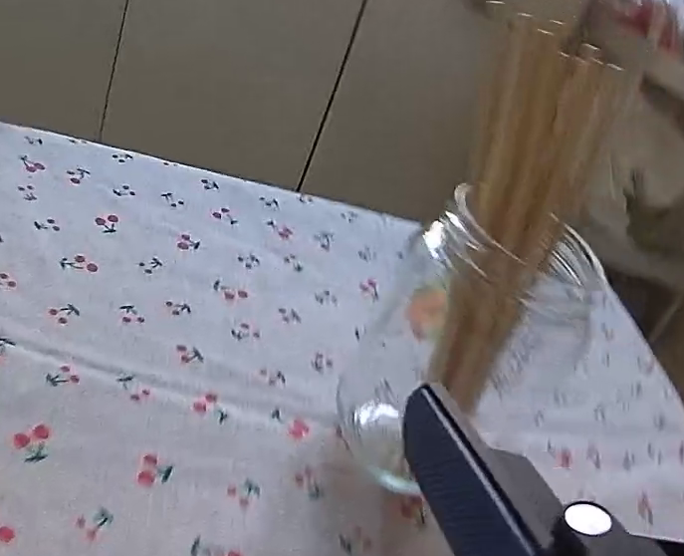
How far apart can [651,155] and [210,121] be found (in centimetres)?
73.3

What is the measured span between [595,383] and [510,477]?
0.339 m

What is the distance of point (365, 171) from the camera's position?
3.573 ft

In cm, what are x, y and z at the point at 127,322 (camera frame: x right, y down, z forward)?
(-9.9, 2.2, 27.4)

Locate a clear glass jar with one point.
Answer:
(495, 331)

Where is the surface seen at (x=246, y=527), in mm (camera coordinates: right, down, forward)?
(-31, 95, 217)

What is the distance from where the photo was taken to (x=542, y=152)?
0.782 ft

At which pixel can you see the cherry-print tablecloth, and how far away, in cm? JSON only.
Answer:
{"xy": [156, 392], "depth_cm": 25.0}

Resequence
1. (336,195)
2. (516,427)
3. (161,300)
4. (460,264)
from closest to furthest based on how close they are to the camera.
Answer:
(460,264) → (161,300) → (516,427) → (336,195)

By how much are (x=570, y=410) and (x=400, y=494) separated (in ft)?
0.494

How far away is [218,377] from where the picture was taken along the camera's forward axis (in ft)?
0.894

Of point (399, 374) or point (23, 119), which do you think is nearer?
point (399, 374)

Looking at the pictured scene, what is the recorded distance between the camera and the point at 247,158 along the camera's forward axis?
3.501ft

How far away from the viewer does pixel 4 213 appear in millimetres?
291

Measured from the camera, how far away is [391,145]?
3.479ft

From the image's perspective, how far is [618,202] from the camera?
85.7cm

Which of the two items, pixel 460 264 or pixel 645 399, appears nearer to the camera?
pixel 460 264

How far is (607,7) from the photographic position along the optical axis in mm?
812

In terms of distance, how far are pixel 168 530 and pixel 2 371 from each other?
3.70 inches
